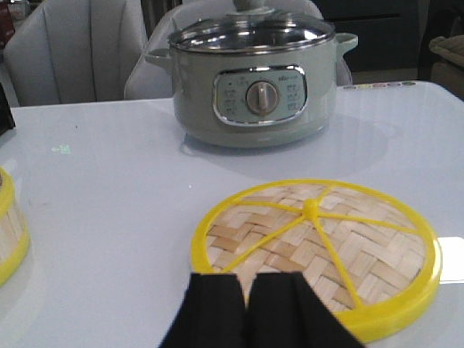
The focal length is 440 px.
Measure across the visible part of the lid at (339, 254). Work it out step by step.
True size ≈ 21.6 cm
Edge pixels: (215, 207), (435, 290)
Apparent size = √((435 - 215)² + (290 - 207)²) = 235 px
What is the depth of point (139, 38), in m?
1.31
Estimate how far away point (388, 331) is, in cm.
31.5
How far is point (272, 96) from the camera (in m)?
0.55
